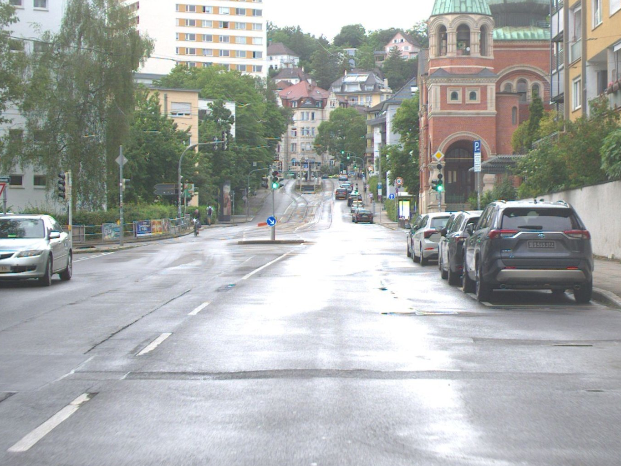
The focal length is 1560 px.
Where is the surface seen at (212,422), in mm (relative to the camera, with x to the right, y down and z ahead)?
(-712, 1365, 11368)

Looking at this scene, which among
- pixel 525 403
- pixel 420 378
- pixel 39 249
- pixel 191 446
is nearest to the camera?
pixel 191 446

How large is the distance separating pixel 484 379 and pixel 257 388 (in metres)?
2.19

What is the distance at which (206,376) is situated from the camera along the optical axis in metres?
14.3

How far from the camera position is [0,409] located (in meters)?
12.2

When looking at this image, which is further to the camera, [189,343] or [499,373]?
[189,343]

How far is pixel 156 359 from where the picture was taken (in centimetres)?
1599

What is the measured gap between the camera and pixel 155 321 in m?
20.9

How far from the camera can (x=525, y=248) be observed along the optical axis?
24.6m

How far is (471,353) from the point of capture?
16600 millimetres

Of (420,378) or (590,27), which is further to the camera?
(590,27)

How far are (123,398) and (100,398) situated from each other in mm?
178

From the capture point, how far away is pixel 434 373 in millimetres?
14468

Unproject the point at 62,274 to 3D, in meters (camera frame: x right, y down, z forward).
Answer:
(-4.93, 0.82, 31.14)

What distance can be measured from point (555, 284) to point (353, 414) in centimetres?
1335

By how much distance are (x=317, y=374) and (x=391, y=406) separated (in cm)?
227

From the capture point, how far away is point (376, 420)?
37.5 ft

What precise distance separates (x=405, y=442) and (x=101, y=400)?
10.2ft

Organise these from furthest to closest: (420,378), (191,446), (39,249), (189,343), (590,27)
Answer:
(590,27)
(39,249)
(189,343)
(420,378)
(191,446)

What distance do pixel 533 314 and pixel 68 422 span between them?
14157 millimetres

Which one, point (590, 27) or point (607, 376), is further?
point (590, 27)

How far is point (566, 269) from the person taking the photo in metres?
24.6

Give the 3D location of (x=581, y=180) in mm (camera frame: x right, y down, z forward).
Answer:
(8201, -1589, 47080)
